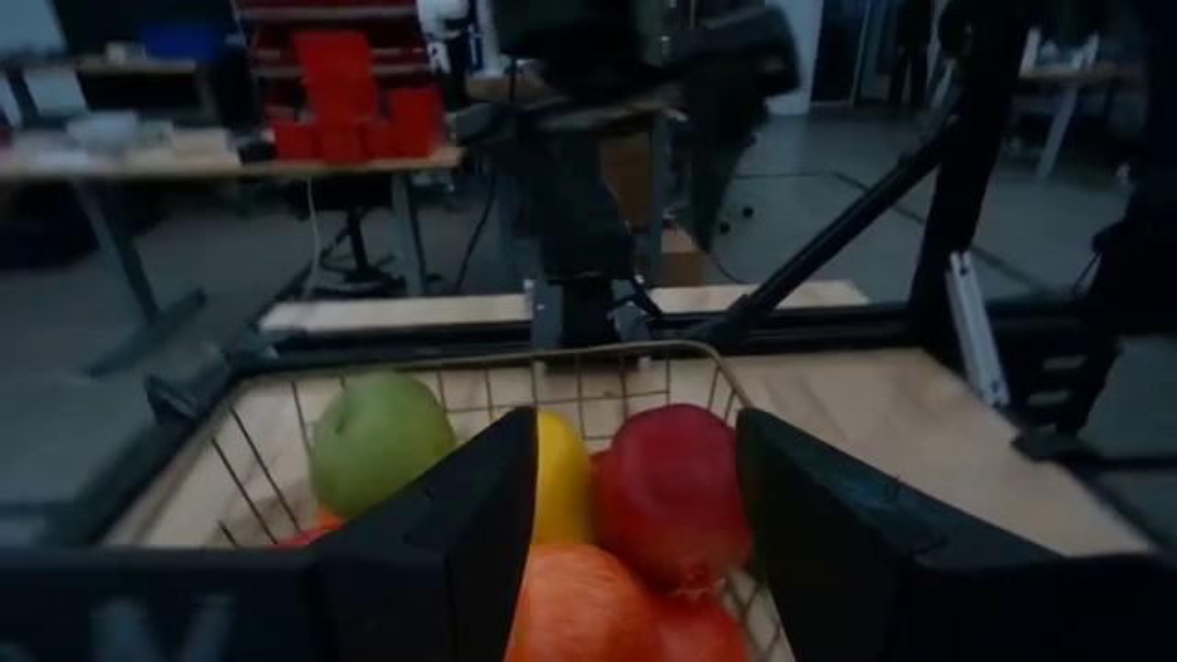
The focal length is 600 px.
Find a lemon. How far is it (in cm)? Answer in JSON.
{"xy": [561, 525], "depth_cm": 28.8}
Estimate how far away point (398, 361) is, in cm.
61.9
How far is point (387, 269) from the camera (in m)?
2.856
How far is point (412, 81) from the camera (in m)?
2.318
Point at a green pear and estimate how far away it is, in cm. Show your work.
Pixel: (381, 425)
Edges: (312, 480), (433, 393)
Size in the image = sqrt((433 - 312)**2 + (480 - 393)**2) = 149 px
True size ~ 7.2 cm
Depth = focal length * true size / size in the image = 600 * 7.2 / 149 = 29.0 cm
